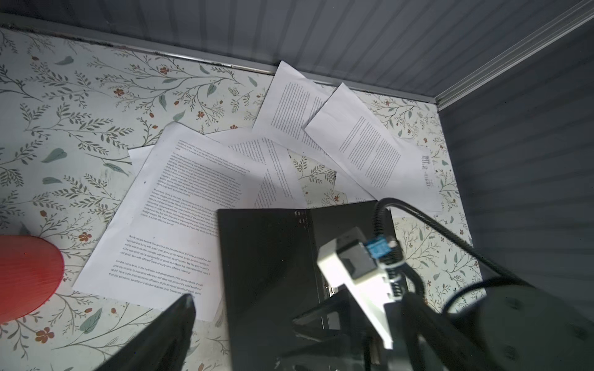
> depth of point (184, 158)
Answer in cm. Don't use digits.
Forty-one centimetres.
> Tell me whether point (167, 327) is closer to the camera than point (56, 311). Return a boolean.
True
> Is the distance from the camera to point (392, 67) greater than the distance to point (138, 99)? Return a boolean.
True
> Which of point (492, 75) and point (123, 48) is at the front, depth-wise?
Point (123, 48).
> How far would I have to move to get from point (123, 48) to point (492, 75) in a straight line? Answer in cm. Don't use digits.
Ninety-nine centimetres.
> Length of the straight line joining point (392, 67) and point (138, 99)? Answer in cm. Don't use digits.
Sixty-five centimetres.
